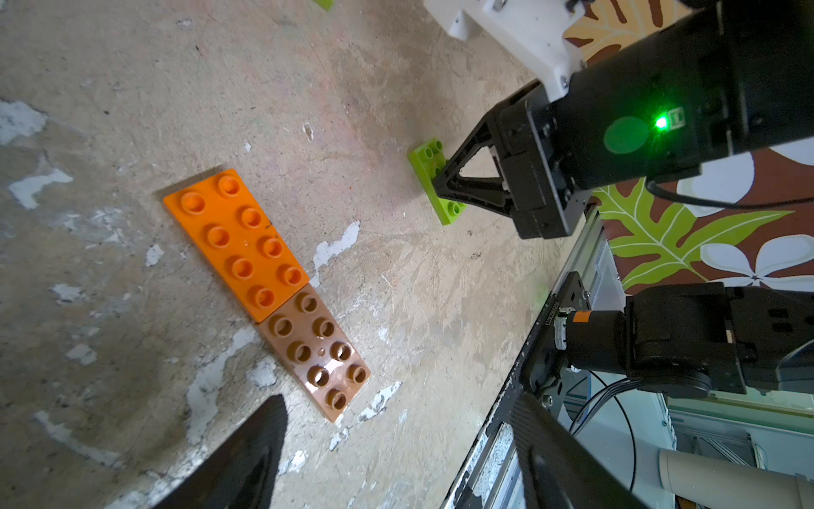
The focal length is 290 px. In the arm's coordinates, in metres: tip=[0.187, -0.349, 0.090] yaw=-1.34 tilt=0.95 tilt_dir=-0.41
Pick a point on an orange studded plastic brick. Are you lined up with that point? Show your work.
Orange studded plastic brick: at (216, 209)
Spot straight below the gripper: (319, 382)
Offset right in the picture: about -0.053 m
Offset up in the picture: about 0.074 m
Picture right, in the arm's axes = (cos(yaw), sin(yaw)) = (cos(-1.34), sin(-1.34)) = (0.229, -0.973)
Picture up, in the arm's axes = (-sin(yaw), cos(yaw)) = (0.973, 0.229)
Move = offset right * picture right + offset up * picture up = -0.053 * (0.229, -0.973) + 0.074 * (0.973, 0.229) = (0.060, 0.069) m
Goal = tip + move = (0.187, -0.349) + (0.060, 0.069) = (0.247, -0.280) m
Length of the move = sqrt(0.060^2 + 0.069^2) = 0.091 m
Lined up (within 0.02 m)? 0.091 >= 0.02, so no
